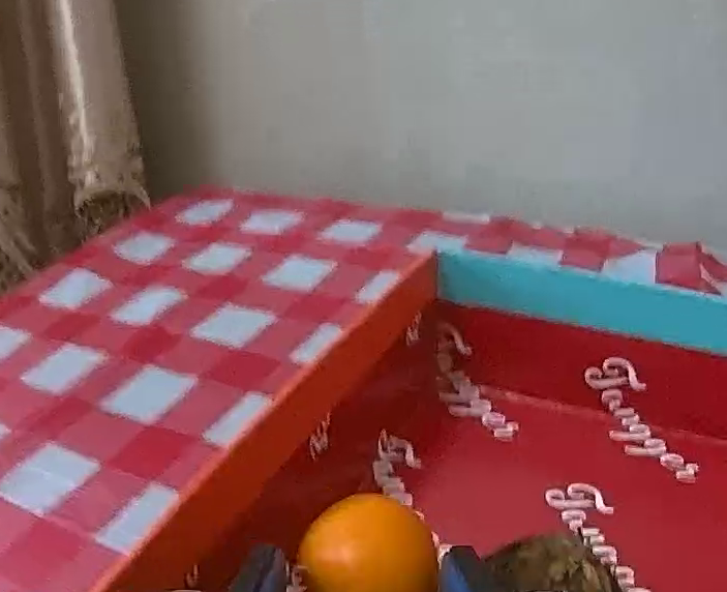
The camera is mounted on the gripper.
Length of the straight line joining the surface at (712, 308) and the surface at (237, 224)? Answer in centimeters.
31 cm
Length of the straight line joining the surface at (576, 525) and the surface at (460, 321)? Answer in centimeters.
9 cm
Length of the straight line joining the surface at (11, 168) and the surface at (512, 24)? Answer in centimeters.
36 cm
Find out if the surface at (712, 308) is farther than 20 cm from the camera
yes
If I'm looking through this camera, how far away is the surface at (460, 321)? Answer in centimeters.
29 cm
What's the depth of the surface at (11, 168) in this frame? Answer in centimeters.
53 cm
